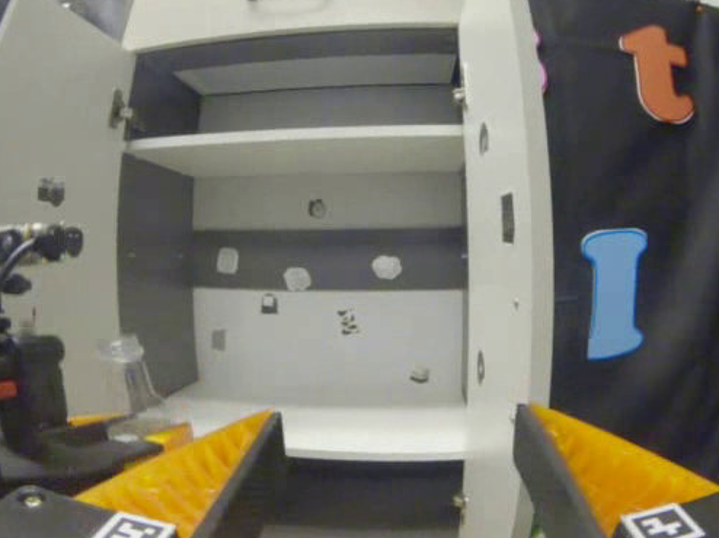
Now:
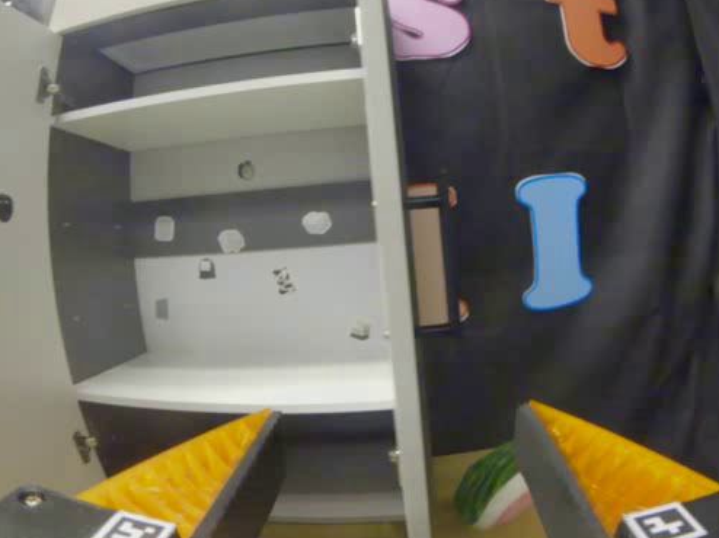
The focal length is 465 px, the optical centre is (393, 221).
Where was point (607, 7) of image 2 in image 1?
[678, 59]
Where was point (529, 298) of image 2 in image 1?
[584, 348]
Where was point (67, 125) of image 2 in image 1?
[140, 152]
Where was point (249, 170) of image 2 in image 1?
[320, 209]
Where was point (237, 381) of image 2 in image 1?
[293, 419]
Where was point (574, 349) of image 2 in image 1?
[619, 397]
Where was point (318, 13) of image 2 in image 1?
[410, 56]
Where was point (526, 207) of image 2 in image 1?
[589, 261]
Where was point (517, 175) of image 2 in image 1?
[584, 228]
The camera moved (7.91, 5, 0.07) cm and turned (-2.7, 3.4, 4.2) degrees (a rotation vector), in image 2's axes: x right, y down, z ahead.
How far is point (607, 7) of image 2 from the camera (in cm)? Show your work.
In image 1: (678, 59)
Lens distortion: too large to triangulate
Depth ≈ 91.5 cm
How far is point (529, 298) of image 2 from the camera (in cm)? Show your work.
In image 1: (584, 348)
Lens distortion: too large to triangulate
Depth ≈ 91.4 cm
